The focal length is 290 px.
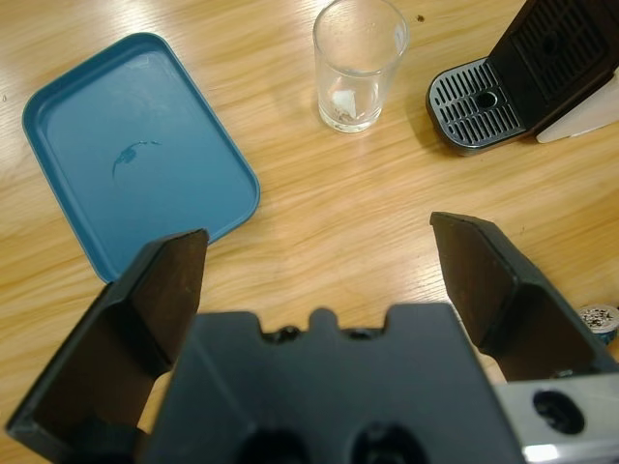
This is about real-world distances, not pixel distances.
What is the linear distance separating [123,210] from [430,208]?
0.982 feet

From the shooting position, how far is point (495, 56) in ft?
0.869

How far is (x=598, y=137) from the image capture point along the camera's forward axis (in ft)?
0.952

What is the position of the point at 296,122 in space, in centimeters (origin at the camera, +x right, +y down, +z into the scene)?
(-2.0, -13.1, 29.3)

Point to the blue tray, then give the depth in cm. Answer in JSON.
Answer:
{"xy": [136, 159], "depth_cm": 28.5}

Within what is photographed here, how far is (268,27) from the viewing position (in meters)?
0.309

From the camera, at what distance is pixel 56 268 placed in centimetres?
27.1

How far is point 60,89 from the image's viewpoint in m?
0.292

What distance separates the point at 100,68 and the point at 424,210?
0.367 m

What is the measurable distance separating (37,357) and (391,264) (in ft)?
1.120

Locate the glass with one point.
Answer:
[358,63]

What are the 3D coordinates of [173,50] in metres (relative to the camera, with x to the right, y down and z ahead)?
(-0.152, -0.214, 0.305)

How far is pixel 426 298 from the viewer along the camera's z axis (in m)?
0.268

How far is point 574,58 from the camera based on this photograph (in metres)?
0.200

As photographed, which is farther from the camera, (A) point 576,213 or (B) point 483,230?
(A) point 576,213

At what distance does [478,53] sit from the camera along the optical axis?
0.304 m

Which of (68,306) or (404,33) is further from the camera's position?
(68,306)

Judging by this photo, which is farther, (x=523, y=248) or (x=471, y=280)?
(x=523, y=248)

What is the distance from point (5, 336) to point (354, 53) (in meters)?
0.419
